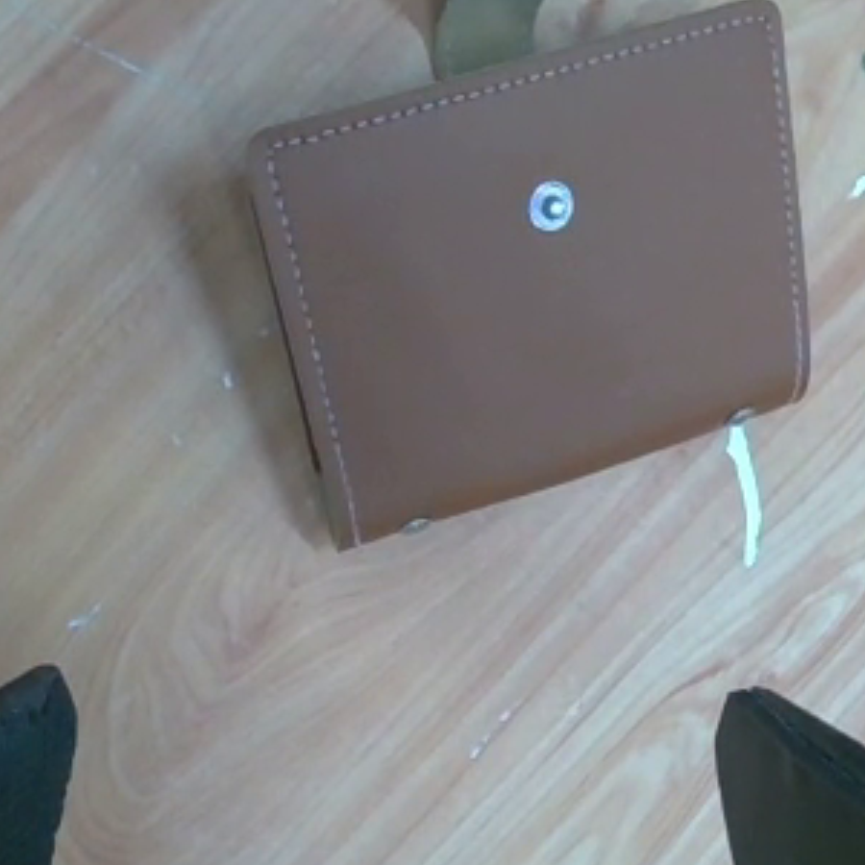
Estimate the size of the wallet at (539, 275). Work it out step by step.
Physical size ≈ 10.3 cm
Opposite edges: (287, 342), (797, 208)
Apparent size = √((797 − 287)² + (342 − 208)²) = 527 px
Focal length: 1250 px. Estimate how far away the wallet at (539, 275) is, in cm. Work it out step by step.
Depth = focal length × physical size / apparent size = 1250 × 10.3 / 527 = 24.4 cm
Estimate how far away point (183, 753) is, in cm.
24.6
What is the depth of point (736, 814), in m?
0.138
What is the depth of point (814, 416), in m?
0.277
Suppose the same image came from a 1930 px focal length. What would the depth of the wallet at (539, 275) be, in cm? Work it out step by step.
Depth = focal length × physical size / apparent size = 1930 × 10.3 / 527 = 37.7 cm
